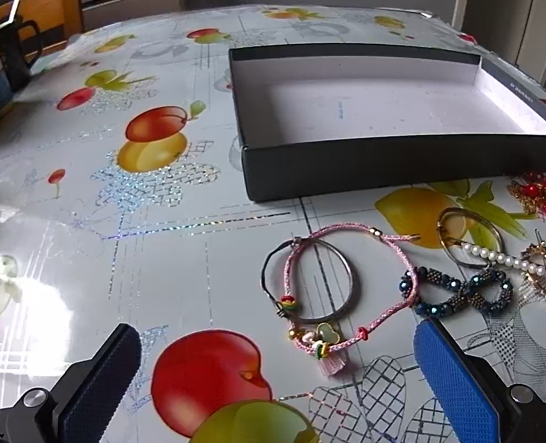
From where the picture was taken, the black jug at (14, 47) is about 36 cm away.
Of the shallow black box at (404, 173) and the wooden chair at (31, 14), the more distant from the viewpoint is the wooden chair.
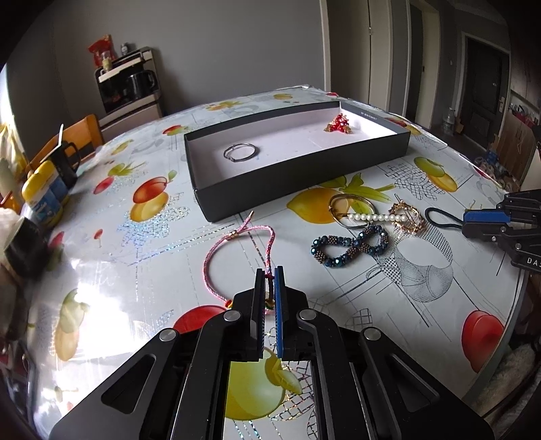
From where the picture was taken, the black box at (298, 172) is about 20 cm away.
Of the spot at (425, 265) and the spot at (128, 95), the more distant from the viewpoint is the spot at (128, 95).
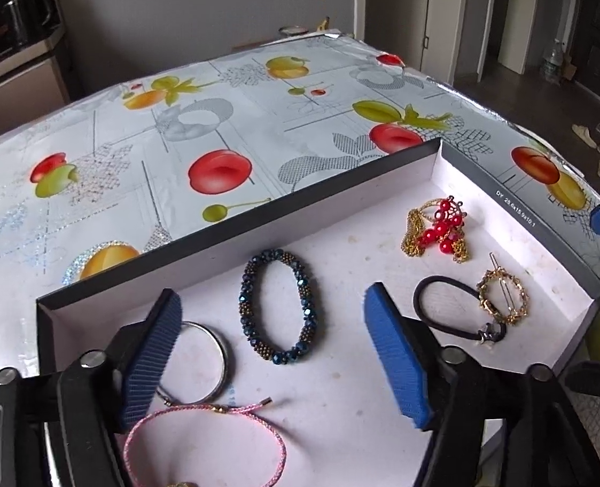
From where the picture was taken, the spot at (161, 6) is about 90 cm away.
Of the spot at (386, 244) and the spot at (469, 90), the more distant from the viewpoint is the spot at (469, 90).
